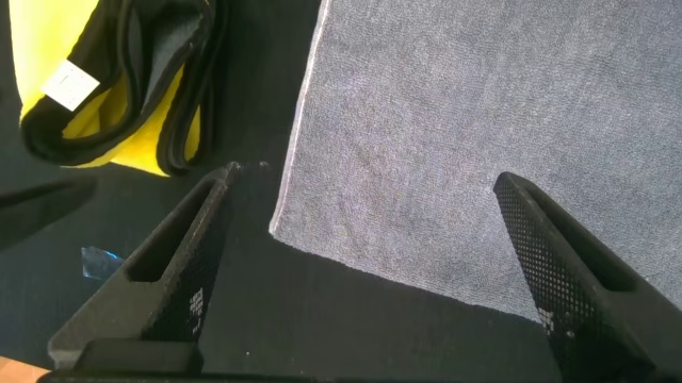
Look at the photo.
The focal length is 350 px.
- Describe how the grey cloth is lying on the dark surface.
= spread out flat
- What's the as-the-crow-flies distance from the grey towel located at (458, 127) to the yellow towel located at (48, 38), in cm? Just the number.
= 28.2
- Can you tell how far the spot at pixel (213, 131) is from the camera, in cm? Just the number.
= 27.4
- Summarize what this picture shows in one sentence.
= A gripper with two black fingers is held over a dark surface with a grey cloth on the right and a bunched yellow and black fabric item at the top left.
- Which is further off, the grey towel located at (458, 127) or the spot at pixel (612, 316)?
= grey towel located at (458, 127)
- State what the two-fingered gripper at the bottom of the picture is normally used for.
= It is used for grasping and moving objects.
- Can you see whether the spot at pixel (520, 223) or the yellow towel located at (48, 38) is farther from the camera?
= yellow towel located at (48, 38)
